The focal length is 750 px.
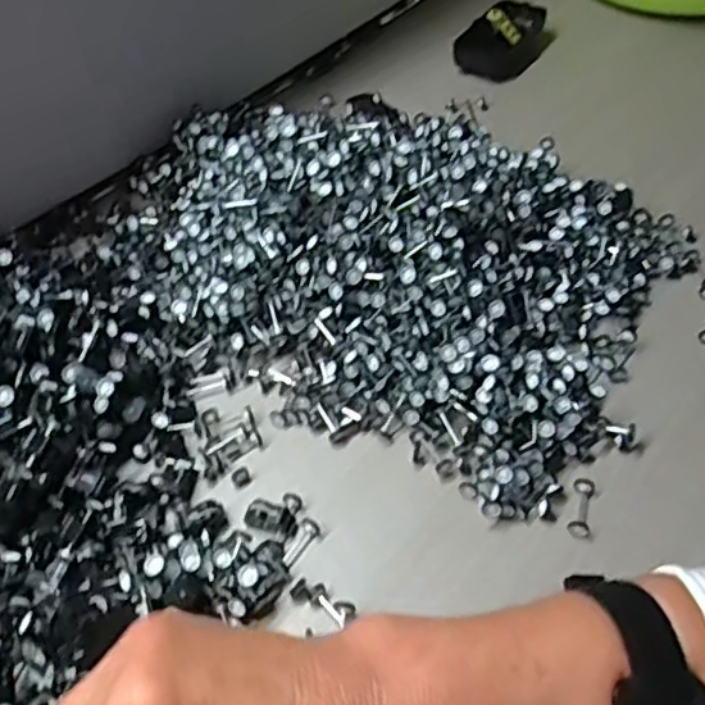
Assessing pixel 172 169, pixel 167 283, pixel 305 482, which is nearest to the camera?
pixel 305 482

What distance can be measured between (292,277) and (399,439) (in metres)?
0.118

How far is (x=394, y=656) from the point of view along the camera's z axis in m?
0.255

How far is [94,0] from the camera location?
600 mm

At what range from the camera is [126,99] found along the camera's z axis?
0.620 metres

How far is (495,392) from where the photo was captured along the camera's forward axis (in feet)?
1.363

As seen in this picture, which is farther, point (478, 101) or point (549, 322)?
point (478, 101)

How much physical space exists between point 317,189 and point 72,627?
0.949ft

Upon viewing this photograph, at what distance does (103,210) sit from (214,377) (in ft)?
0.613

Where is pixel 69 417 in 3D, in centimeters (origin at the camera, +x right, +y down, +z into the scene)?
(-15.0, 3.4, 39.6)

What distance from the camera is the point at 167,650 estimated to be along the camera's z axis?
23.3 cm

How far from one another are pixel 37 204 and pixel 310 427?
338mm

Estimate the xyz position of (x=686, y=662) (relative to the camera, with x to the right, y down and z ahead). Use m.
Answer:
(0.117, 0.108, 0.265)

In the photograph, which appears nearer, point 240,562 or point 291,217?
point 240,562

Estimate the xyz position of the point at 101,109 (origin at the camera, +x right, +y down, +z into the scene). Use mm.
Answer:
(-207, -201, 617)

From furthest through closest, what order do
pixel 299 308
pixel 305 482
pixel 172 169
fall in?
pixel 172 169
pixel 299 308
pixel 305 482

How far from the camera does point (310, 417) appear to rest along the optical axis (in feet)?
1.424

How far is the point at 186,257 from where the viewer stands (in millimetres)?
490

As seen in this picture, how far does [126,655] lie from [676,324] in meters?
0.380

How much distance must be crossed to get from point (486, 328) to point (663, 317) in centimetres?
13.4

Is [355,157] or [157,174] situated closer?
[355,157]

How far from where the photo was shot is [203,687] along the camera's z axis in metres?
0.228

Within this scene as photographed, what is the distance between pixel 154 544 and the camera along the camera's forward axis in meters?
0.381
